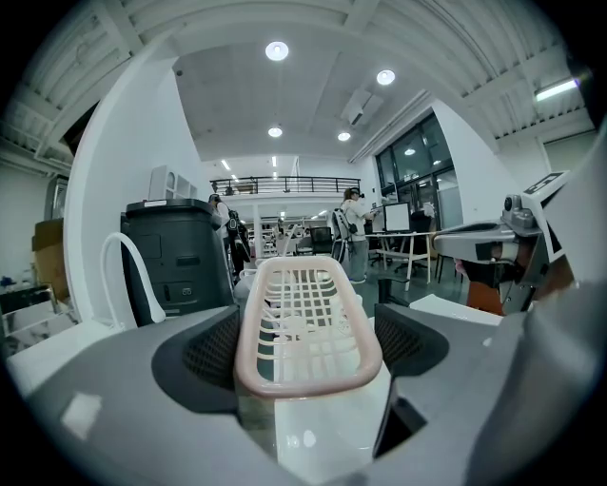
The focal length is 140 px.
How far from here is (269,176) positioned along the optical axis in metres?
5.79

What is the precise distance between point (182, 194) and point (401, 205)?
328.0cm

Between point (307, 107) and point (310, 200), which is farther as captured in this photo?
point (310, 200)

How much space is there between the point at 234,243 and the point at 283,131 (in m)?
4.89

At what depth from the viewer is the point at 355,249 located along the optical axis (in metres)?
2.15

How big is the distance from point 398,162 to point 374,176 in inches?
43.66

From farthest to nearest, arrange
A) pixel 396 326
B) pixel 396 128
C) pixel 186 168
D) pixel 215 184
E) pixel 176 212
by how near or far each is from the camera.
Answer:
pixel 215 184, pixel 396 128, pixel 186 168, pixel 176 212, pixel 396 326

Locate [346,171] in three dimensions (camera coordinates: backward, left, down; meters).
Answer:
(-5.933, -1.947, -3.231)

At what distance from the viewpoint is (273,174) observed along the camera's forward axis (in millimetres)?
5794

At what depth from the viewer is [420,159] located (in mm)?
3424

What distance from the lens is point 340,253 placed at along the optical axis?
2.24 m

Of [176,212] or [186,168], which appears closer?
[176,212]

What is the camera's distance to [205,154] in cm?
465.3

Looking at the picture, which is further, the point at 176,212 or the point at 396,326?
the point at 176,212

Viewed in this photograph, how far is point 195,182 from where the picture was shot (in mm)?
2239

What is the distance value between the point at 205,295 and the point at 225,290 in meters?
0.16

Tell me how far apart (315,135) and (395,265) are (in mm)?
5318

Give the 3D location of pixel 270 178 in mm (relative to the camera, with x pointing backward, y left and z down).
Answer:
(-5613, 1375, -2700)

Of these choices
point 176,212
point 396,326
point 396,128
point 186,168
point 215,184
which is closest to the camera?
point 396,326

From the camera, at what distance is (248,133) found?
13.981 ft

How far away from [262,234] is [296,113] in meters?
4.47

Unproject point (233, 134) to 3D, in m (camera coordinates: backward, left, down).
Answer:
(-4.153, 2.538, -3.905)

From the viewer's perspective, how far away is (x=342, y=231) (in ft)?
7.11
